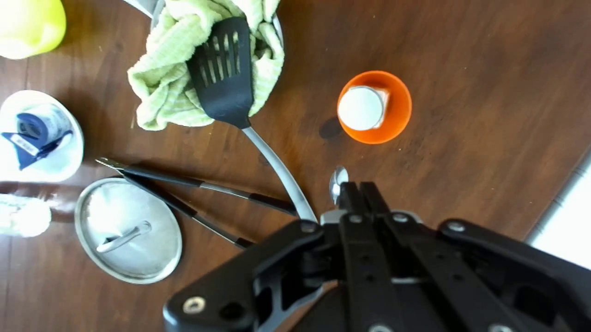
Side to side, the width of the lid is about 7.6 inches.
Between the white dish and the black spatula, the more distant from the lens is the white dish.
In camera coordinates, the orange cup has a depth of 14.4 inches.
